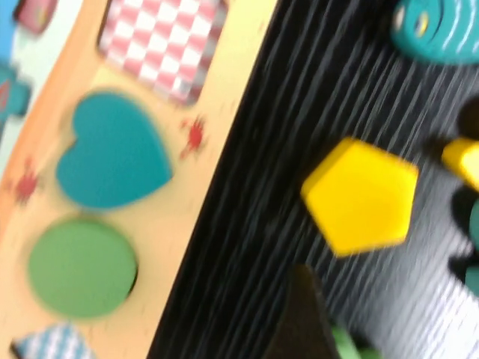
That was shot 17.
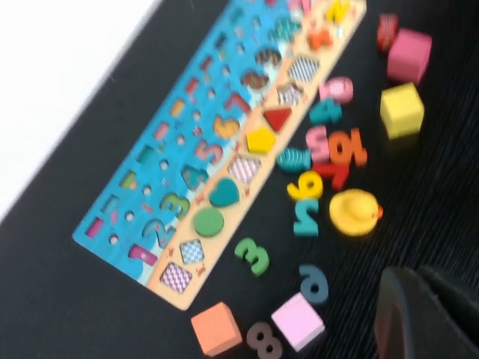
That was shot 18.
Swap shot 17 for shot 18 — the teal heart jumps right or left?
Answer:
right
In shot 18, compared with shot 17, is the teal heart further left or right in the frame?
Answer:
right
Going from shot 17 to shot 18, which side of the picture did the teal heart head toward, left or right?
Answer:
right
